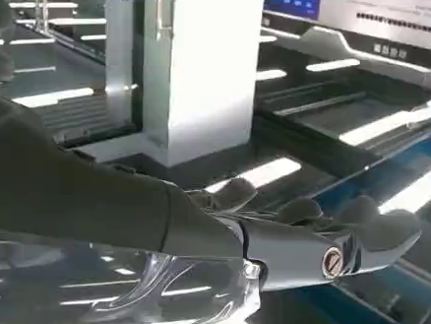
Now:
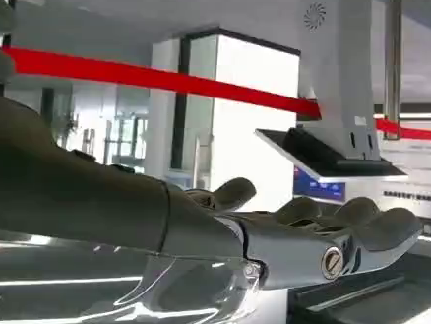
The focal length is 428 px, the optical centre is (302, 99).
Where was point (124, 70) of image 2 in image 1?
out of view
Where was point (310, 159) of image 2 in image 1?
out of view
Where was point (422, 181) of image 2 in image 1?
[396, 5]
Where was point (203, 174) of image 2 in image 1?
out of view
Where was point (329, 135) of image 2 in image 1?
out of view
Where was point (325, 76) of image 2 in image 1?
out of view
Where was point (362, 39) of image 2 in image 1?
out of view
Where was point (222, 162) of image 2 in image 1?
out of view
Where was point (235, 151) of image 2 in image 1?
out of view
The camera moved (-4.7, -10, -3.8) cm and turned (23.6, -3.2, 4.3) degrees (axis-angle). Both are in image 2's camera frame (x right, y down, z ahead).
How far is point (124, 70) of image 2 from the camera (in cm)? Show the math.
Same point in image 1: out of view, so can't triangulate
Estimated depth ≈ 96.9 cm
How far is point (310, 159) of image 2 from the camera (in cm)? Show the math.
Same point in image 1: out of view, so can't triangulate
Estimated depth ≈ 122.1 cm
